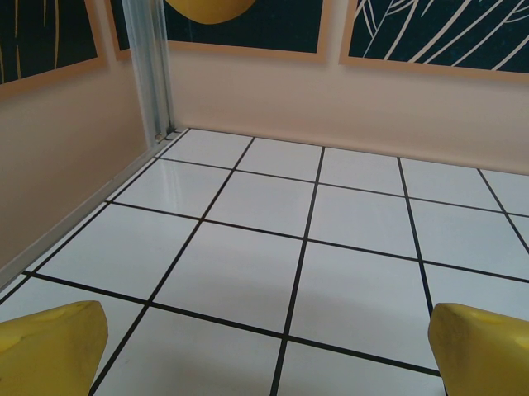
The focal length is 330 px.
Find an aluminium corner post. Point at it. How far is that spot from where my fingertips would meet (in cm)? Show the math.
Where the fingertips would meet: pixel (267, 318), depth ≈ 9.4 cm
Aluminium corner post: pixel (149, 70), depth ≈ 47.6 cm
Ahead = object depth − fingertip depth = 47.6 − 9.4 = 38.2 cm
Right of the fingertips ≈ -16.8 cm
Down from the fingertips ≈ -22.4 cm
Straight-line distance = √(ahead² + right² + down²) = √(38.2² + (-16.8)² + (-22.4)²) = 47.4 cm
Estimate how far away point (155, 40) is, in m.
0.461
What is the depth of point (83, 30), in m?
0.367
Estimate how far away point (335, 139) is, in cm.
49.6
